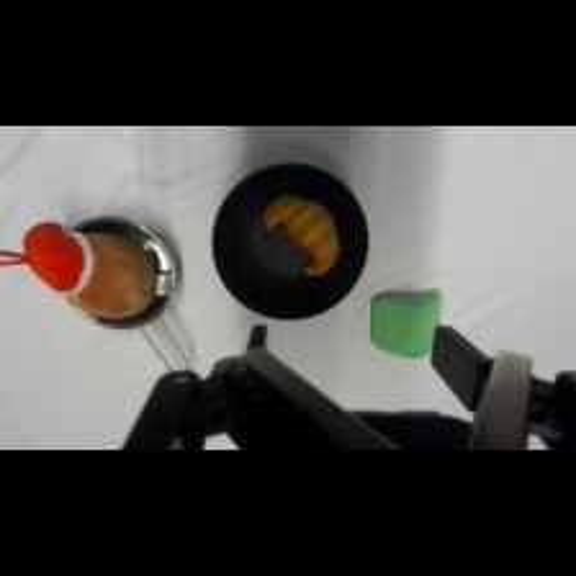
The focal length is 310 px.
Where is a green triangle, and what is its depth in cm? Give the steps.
Position in the image: (405, 322)
Edges: (371, 324), (438, 324)
Size in pixels = 438 - 371 = 67 px
Physical size ~ 8.8 cm
Depth = focal length * physical size / size in pixels = 310 * 8.8 / 67 = 40.7 cm
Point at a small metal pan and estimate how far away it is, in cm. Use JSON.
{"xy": [153, 263], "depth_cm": 39.3}
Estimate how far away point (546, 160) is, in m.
0.401
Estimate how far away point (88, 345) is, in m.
0.435
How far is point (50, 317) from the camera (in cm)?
42.1
